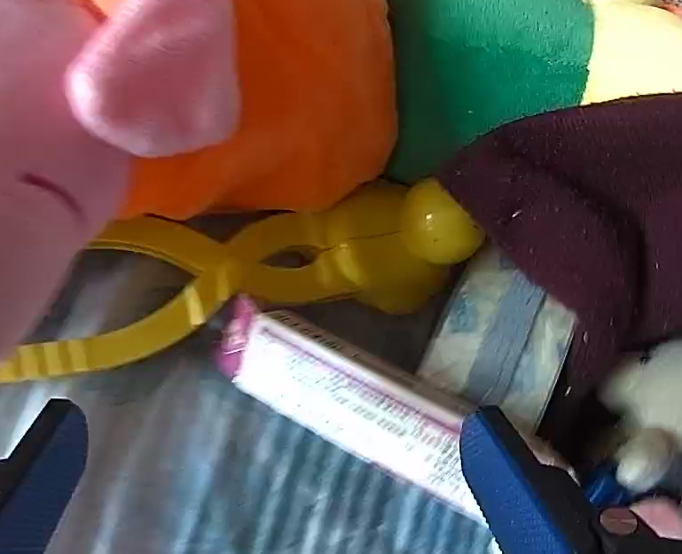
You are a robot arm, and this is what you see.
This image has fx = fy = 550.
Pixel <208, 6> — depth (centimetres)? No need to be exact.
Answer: roughly 11 cm
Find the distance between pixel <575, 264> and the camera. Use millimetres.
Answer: roughly 156 mm
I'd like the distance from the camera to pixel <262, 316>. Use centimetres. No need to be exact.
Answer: roughly 17 cm
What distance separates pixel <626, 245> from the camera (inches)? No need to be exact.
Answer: roughly 6 in
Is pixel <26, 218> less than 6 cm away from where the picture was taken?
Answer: no
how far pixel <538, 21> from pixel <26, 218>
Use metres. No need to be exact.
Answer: roughly 0.17 m
